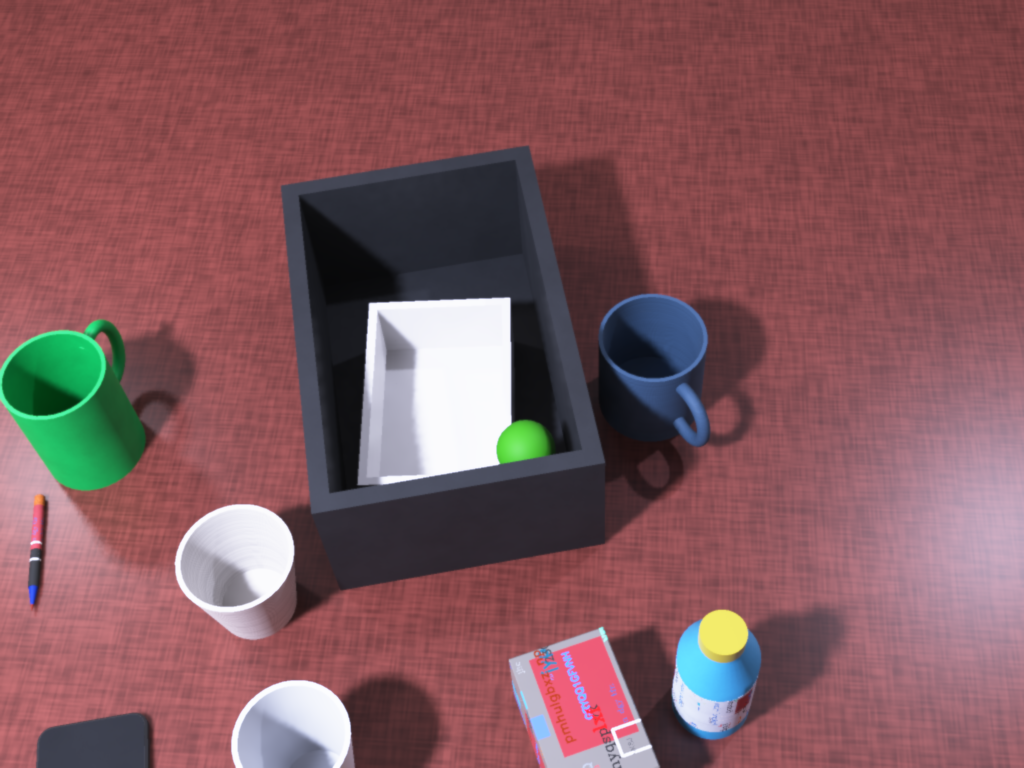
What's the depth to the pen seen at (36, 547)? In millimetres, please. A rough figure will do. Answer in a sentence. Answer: The pen seen at (36, 547) sits about 1017 millimetres away.
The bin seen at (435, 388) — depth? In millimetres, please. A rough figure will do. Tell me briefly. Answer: Roughly 1080 millimetres.
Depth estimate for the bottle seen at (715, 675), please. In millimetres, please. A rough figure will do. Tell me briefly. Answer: About 838 millimetres from the camera.
